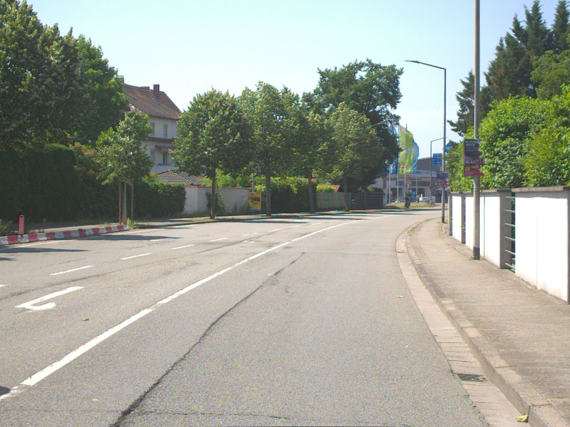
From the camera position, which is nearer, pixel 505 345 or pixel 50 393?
pixel 50 393

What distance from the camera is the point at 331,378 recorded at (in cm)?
1058

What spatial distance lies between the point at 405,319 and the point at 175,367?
17.2ft

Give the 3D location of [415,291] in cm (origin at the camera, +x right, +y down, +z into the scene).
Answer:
(215, 128, 2011)

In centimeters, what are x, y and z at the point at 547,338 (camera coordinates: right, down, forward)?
(275, 130, 1278)

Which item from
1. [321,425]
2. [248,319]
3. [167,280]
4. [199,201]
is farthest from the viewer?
[199,201]

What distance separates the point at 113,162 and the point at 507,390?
4751 centimetres

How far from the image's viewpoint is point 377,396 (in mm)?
9735

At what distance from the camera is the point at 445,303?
710 inches

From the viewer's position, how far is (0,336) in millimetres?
12773

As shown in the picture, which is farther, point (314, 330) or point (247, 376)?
point (314, 330)

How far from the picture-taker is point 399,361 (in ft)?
38.5

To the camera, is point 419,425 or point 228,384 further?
point 228,384

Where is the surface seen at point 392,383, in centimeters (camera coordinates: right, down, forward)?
(92, 145, 1042)

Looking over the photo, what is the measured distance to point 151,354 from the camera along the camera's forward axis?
464 inches

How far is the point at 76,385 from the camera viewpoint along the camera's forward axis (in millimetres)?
9932

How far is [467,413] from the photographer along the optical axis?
907cm

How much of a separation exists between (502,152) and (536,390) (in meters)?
16.6

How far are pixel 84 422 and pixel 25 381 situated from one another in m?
1.97

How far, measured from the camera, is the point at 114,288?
63.1 ft

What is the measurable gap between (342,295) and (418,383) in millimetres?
8551

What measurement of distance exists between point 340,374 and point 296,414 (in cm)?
201

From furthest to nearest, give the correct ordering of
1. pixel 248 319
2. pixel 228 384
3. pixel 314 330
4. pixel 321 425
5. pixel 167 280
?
pixel 167 280
pixel 248 319
pixel 314 330
pixel 228 384
pixel 321 425
